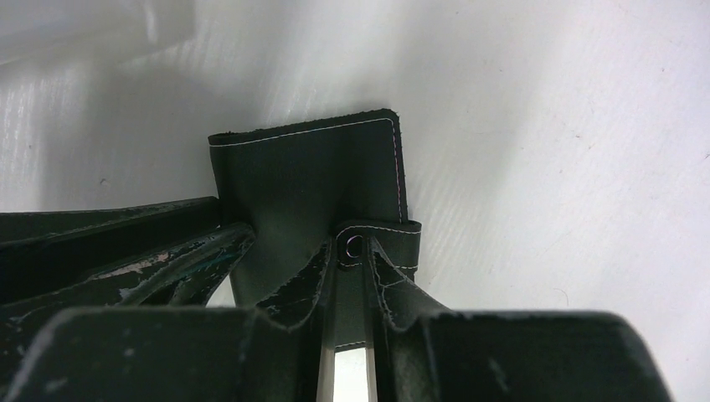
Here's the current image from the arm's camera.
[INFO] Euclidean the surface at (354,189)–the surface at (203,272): 0.067 metres.
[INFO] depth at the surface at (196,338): 0.032 metres.
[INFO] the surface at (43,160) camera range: 0.137 metres.
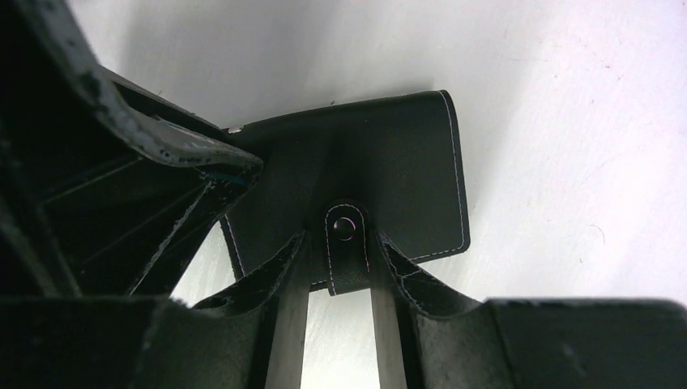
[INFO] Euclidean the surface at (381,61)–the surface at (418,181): 0.053 metres.
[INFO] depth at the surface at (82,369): 0.030 metres.
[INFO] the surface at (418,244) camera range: 0.152 metres.
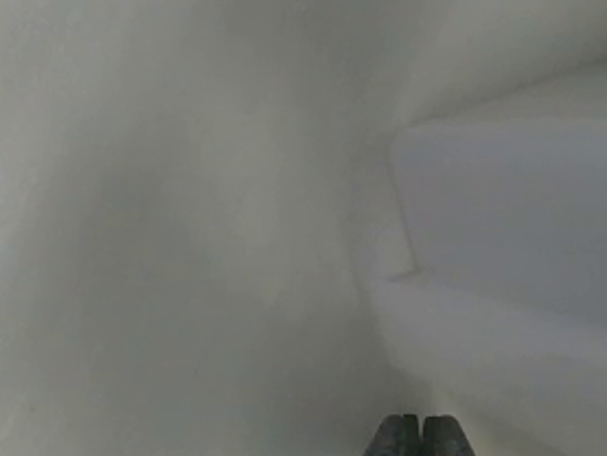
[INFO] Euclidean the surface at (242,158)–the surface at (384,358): 0.038 metres.
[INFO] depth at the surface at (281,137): 0.139 metres.
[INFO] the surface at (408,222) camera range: 0.143 metres.
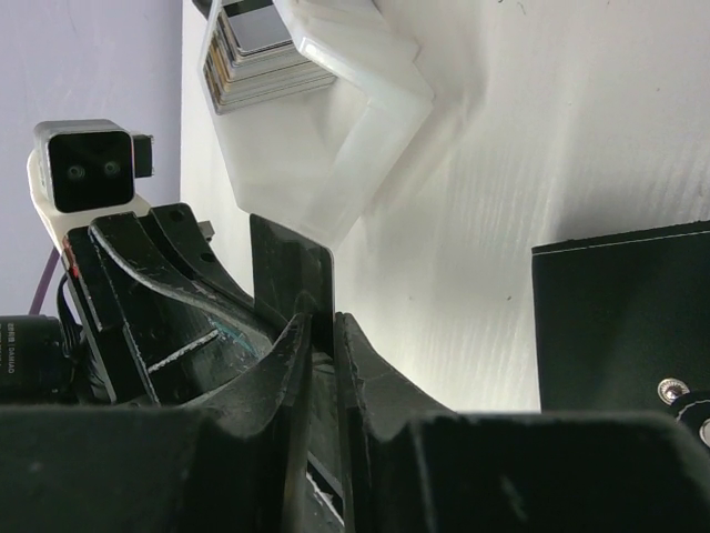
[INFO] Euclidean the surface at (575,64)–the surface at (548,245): 0.072 metres.
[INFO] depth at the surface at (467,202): 0.244 metres.
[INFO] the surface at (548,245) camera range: 0.189 metres.
